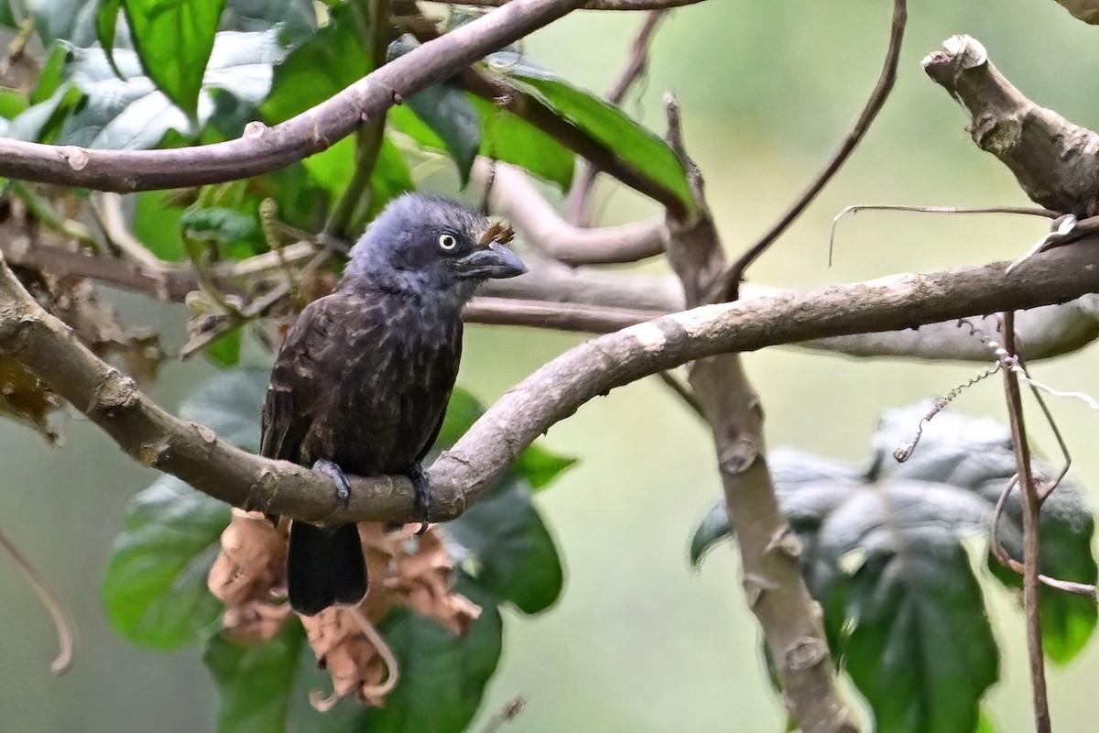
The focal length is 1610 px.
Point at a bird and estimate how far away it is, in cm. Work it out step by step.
Position in the image: (375, 371)
Endpoints: (290, 606), (441, 200)
Size in pixels = √((441 - 290)² + (606 - 200)²) = 433 px
Real size ≈ 15.9 cm
Depth = focal length · real size / size in pixels = 1610 · 15.9 / 433 = 59.1 cm
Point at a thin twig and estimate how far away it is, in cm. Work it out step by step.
Position in the image: (924, 210)
Endpoints: (832, 221), (1056, 213)
Size in pixels = √((1056 - 832)² + (221 - 213)²) = 224 px
Real size ≈ 7.6 cm
Depth = focal length · real size / size in pixels = 1610 · 7.6 / 224 = 54.6 cm
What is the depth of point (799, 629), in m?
0.632
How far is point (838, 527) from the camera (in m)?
0.676
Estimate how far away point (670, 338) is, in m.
0.529
